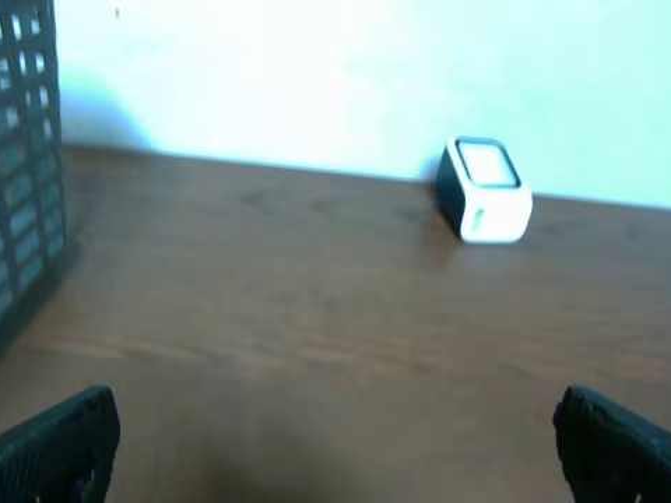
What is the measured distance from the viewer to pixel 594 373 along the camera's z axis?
1.325ft

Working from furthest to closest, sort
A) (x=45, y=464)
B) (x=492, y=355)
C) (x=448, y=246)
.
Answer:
(x=448, y=246), (x=492, y=355), (x=45, y=464)

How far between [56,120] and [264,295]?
8.43 inches

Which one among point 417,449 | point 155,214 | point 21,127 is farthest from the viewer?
point 155,214

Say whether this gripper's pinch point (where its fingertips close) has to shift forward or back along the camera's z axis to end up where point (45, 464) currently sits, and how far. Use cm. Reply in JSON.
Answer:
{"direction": "back", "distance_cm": 1.9}

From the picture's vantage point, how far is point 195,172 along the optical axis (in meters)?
0.582

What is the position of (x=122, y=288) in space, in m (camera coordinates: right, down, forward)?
(-0.189, 0.033, 0.399)

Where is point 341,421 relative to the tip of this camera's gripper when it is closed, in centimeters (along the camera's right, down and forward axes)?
(0.6, 8.9, 23.2)

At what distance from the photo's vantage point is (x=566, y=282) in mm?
513

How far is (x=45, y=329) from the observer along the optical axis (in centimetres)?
35.1

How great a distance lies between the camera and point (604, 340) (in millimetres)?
443

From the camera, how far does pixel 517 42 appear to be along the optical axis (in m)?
0.555

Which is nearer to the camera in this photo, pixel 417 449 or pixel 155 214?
pixel 417 449

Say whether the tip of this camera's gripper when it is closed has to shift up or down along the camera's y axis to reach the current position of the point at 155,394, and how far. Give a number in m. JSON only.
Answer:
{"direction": "down", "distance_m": 0.068}

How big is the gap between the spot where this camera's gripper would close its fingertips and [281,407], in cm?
25.0

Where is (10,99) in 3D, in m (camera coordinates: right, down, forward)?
(-0.192, -0.089, 0.264)

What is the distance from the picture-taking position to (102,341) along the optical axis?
1.146 feet

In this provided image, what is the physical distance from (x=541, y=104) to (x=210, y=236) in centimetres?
46.4

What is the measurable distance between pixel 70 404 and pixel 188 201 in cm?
46.7

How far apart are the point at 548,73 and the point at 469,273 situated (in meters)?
0.295

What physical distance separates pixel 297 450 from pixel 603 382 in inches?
10.97

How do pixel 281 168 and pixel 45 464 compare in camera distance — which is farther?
pixel 281 168

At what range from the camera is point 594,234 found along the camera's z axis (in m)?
0.616

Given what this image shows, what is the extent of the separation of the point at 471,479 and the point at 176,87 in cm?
52.2

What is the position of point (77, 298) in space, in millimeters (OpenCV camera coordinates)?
(-219, 40, 381)

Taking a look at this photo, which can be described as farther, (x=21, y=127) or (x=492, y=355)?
(x=492, y=355)

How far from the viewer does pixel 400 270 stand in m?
0.482
